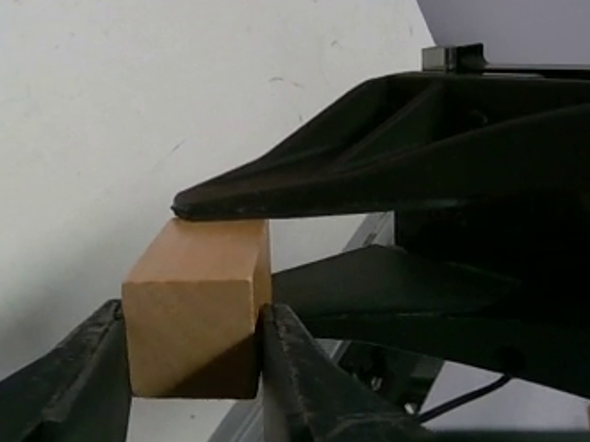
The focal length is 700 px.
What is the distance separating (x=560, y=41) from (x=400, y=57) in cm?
17.8

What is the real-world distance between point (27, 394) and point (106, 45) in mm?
349

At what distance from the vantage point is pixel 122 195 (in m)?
0.404

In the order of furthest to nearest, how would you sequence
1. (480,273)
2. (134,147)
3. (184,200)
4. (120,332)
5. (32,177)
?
(134,147)
(32,177)
(480,273)
(184,200)
(120,332)

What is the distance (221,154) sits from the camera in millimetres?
470

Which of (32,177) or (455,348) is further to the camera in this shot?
(32,177)

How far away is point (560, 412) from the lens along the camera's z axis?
83.4 centimetres

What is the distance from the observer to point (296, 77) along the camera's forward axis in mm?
539

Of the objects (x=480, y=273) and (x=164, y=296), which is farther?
(x=480, y=273)

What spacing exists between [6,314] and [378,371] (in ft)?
1.054

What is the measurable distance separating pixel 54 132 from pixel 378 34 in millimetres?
350

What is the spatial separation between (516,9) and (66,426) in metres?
0.715

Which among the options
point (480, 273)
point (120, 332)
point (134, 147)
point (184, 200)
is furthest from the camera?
point (134, 147)

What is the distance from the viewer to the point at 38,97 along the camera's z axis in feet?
1.205

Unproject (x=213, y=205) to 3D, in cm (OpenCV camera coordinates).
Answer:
(-2.0, -0.4, 16.9)

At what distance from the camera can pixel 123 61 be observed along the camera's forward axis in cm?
41.4

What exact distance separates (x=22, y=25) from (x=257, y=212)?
259mm

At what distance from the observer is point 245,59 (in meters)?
0.496

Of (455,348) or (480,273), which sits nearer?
(455,348)

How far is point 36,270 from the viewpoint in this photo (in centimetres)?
35.7

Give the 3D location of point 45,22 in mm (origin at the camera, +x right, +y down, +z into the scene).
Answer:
(-137, -109, 375)

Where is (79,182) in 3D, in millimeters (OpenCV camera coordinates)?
(-121, -21, 383)

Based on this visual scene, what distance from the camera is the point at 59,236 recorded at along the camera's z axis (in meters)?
0.370
